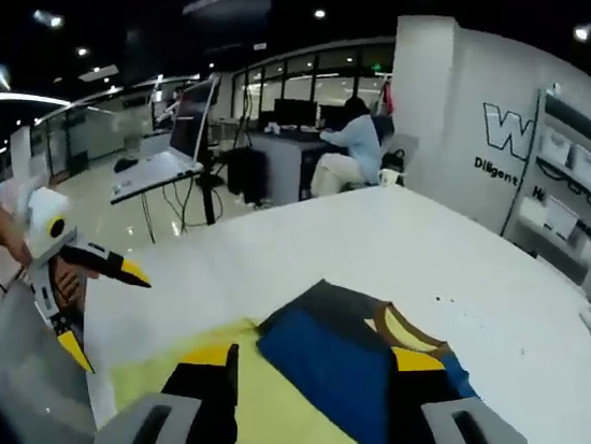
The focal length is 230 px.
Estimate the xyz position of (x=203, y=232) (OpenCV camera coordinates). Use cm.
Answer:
(-22.0, 2.2, 51.2)

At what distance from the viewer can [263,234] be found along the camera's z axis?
51.9cm

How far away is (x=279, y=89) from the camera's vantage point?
4.51 m

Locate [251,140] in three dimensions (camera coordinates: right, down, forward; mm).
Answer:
(-521, -978, 2558)

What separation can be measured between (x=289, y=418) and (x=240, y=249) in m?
0.34

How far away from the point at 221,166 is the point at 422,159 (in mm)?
3052

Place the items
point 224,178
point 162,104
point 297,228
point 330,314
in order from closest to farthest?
1. point 330,314
2. point 297,228
3. point 224,178
4. point 162,104

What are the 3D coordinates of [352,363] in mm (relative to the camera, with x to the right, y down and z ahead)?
(72, 180, 242)

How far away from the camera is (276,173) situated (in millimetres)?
2370

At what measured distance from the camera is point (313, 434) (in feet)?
0.53

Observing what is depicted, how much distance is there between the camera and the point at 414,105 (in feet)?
6.40

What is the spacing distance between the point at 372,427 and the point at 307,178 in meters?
2.11

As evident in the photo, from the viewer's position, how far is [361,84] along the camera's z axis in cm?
304.9

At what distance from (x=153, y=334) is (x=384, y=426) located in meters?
0.33

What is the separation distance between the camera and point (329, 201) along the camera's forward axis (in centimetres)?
72.0

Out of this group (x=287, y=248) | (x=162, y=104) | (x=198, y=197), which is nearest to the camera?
(x=287, y=248)

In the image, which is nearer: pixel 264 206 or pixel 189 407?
pixel 189 407

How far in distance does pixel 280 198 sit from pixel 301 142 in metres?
0.66

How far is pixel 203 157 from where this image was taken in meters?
0.66

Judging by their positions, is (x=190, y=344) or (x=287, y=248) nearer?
(x=190, y=344)

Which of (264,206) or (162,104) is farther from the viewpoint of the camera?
(162,104)

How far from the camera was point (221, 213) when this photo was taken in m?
2.27

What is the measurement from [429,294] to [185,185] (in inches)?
130.69
